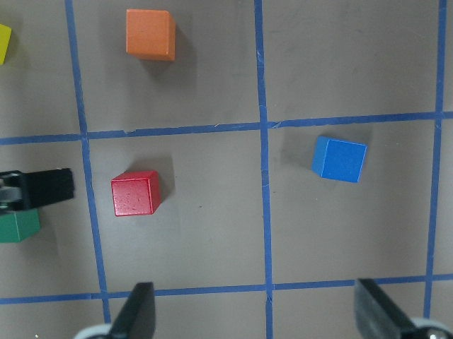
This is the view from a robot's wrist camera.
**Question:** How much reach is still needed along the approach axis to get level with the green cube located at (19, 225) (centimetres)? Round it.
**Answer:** 26 cm

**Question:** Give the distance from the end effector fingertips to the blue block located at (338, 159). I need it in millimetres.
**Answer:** 277 mm

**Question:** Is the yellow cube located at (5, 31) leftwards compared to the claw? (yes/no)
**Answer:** yes

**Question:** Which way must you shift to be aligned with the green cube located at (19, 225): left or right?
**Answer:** left

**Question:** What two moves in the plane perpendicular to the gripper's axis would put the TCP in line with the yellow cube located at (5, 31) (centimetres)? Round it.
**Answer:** left: 29 cm, up: 20 cm

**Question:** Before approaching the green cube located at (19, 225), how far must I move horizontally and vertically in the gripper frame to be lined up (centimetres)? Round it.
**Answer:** left: 28 cm, down: 4 cm

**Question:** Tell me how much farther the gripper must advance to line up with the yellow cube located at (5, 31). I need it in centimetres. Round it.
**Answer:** 27 cm

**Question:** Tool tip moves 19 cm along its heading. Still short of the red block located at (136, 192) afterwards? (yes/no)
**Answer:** yes

